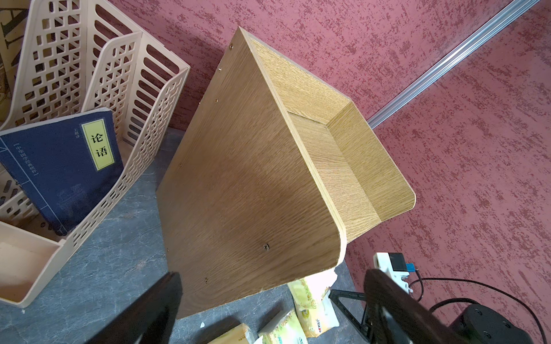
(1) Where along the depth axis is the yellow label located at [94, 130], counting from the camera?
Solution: Approx. 31.3 centimeters.
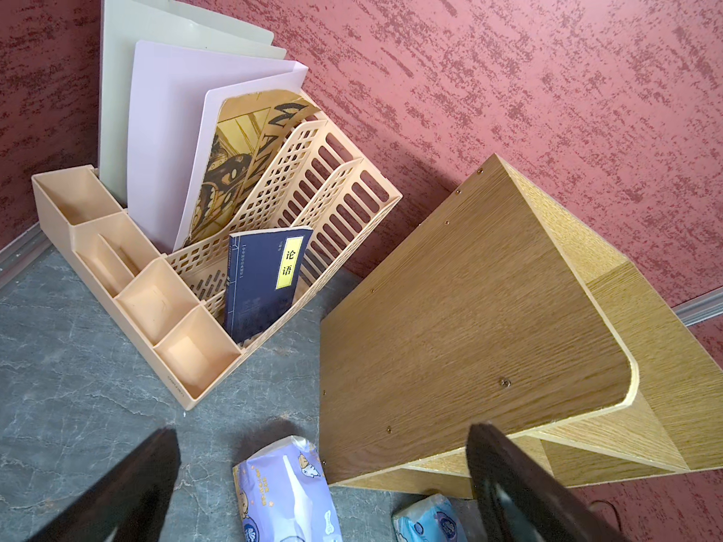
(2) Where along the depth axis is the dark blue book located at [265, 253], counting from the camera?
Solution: Approx. 43.6 centimeters.
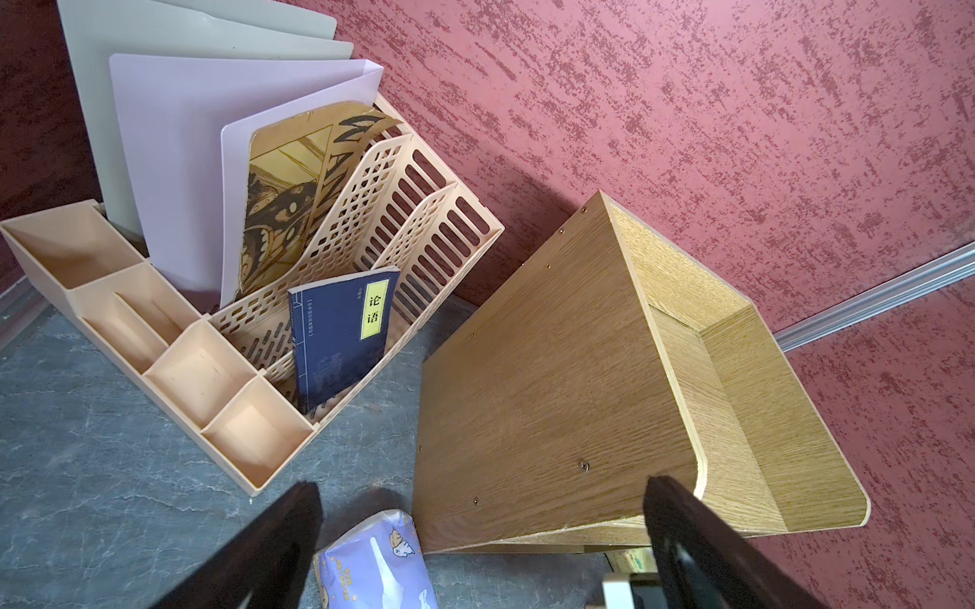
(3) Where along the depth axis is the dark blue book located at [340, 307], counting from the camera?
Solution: Approx. 41.0 centimeters.
